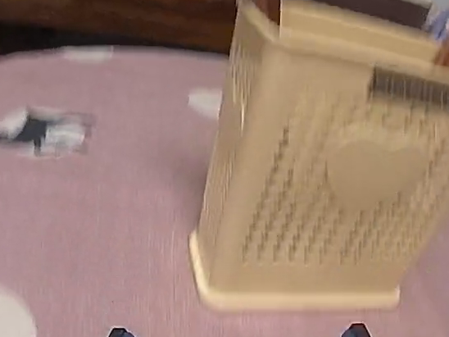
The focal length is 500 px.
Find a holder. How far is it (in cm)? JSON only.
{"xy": [349, 144], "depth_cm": 22.3}
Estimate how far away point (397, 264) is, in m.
0.290
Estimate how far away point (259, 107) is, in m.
0.208
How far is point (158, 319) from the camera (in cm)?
26.1
